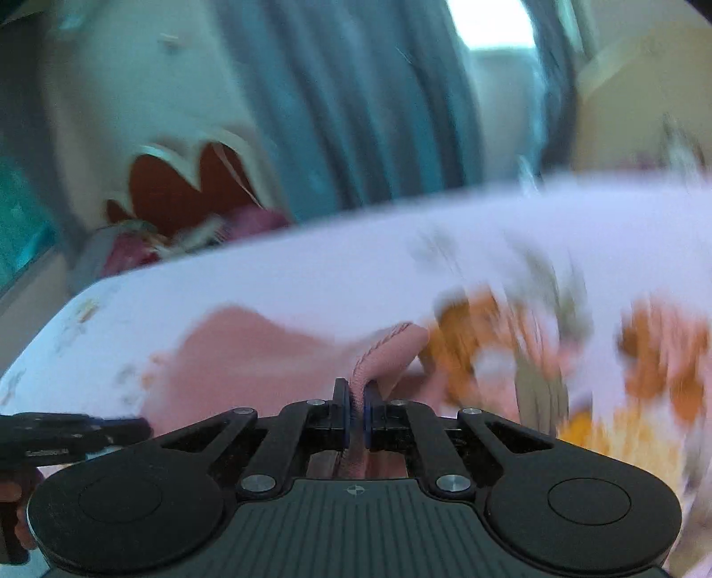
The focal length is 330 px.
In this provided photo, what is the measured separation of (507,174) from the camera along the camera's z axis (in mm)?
1109

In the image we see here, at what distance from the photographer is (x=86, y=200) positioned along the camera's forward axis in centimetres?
170.4

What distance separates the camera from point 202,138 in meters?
1.331

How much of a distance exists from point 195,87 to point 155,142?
0.441 metres

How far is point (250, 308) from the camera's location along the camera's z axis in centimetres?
37.2

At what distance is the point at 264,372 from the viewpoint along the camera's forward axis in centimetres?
23.4

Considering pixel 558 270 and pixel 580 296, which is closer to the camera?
pixel 580 296

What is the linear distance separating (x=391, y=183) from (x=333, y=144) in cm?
27.2

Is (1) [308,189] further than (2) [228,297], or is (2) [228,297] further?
(1) [308,189]

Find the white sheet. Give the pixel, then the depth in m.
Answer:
(356, 276), 0.352 m

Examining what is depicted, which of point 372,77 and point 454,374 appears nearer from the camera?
point 454,374

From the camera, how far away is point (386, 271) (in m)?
0.341

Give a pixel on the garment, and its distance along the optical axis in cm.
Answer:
(383,351), 15.6 cm

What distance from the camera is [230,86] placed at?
116.0 cm

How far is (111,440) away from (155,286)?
0.428m

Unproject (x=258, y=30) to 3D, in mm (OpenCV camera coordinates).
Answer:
(-368, -1050, 886)

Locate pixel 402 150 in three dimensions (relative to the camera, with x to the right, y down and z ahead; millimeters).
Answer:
(171, -578, 1117)

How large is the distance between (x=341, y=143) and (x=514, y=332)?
1.145 m

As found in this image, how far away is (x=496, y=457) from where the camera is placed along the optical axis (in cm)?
6.3
